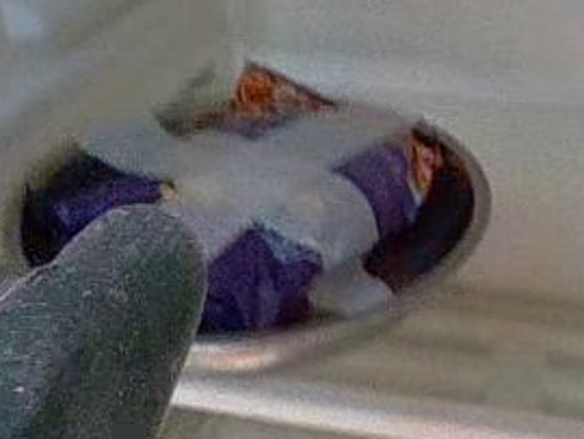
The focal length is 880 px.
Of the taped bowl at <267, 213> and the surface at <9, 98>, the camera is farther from the surface at <9, 98>.
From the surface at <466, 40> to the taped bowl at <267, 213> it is 196 mm.
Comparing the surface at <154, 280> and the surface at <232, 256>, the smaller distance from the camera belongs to the surface at <154, 280>.
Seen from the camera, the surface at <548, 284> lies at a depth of 486 mm.
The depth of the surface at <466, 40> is 426 mm.
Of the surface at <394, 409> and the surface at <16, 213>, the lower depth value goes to the surface at <394, 409>.
